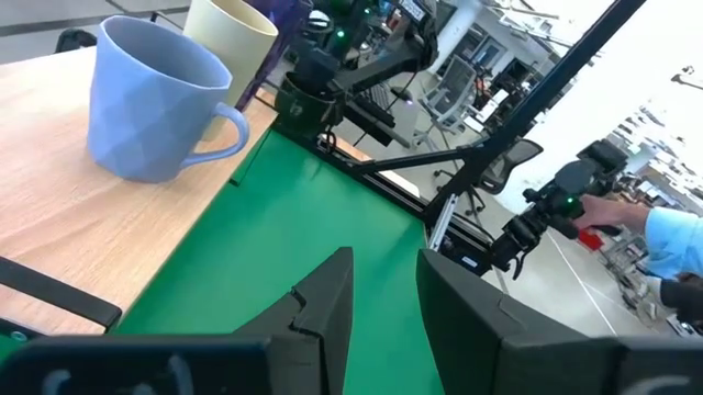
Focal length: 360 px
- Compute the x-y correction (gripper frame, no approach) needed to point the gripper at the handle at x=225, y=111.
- left by 11.1cm, up by 2.7cm
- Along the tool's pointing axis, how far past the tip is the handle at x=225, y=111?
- 18.6cm
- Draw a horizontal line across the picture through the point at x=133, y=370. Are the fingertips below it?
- no
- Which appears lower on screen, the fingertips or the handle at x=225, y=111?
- the fingertips
